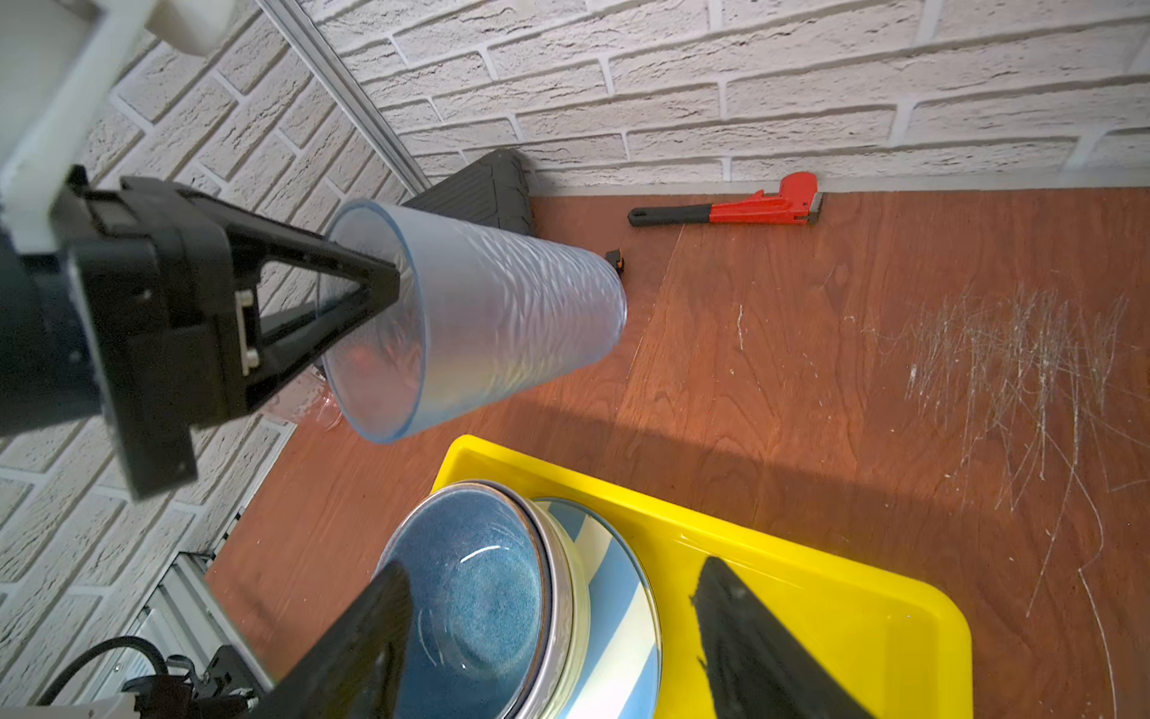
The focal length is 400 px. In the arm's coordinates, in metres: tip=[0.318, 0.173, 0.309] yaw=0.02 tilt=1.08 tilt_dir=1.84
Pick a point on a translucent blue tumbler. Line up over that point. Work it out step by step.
Translucent blue tumbler: pixel (498, 311)
Where the gripper would land: (702, 608)
Error right in the picture ≈ -0.023 m
Error up in the picture ≈ 0.085 m
Picture right, in the arm's axes = (cos(yaw), sin(yaw)) = (cos(0.02), sin(0.02)) = (1.000, 0.020)
Picture up, in the arm's axes = (-sin(yaw), cos(yaw)) = (-0.020, 1.000)
Move = error right × picture right + error up × picture up = -0.023 × (1.000, 0.020) + 0.085 × (-0.020, 1.000) = (-0.025, 0.085) m
Goal = tip + move = (0.318, 0.173) + (-0.025, 0.085) = (0.293, 0.258) m
Distance to move = √((-0.025)² + 0.085²) = 0.089 m
Lined up before moving (within 0.02 m)? 0.089 ≥ 0.02, so no
